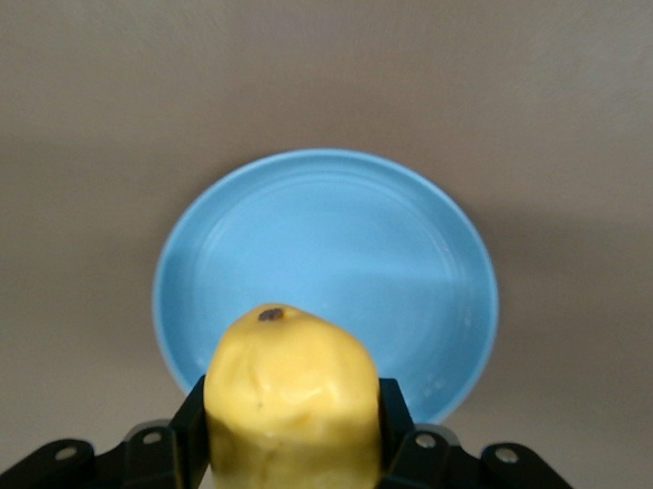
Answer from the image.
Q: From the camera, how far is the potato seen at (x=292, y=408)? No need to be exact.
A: 5 inches
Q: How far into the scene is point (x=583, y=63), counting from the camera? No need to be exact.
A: 9 inches
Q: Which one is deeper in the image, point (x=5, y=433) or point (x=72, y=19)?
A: point (x=5, y=433)
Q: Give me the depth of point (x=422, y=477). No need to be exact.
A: 4 inches
